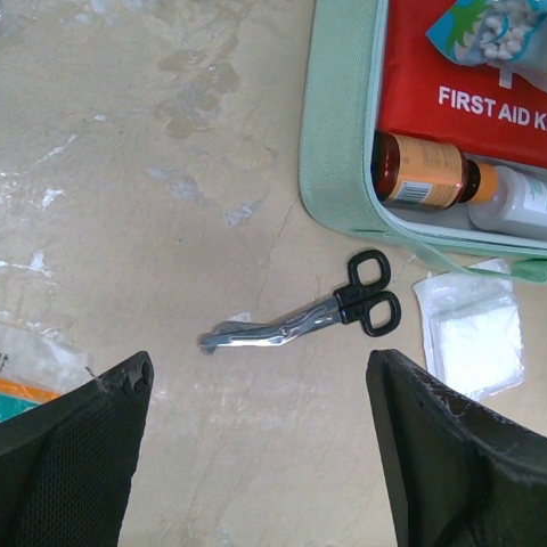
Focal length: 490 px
- Determine how far the end effector tips are from the bottle @ <427, 179>. Tell me briefly.
- The straight-line distance between the gripper tips and the bottle @ <427, 179> is 20 cm.
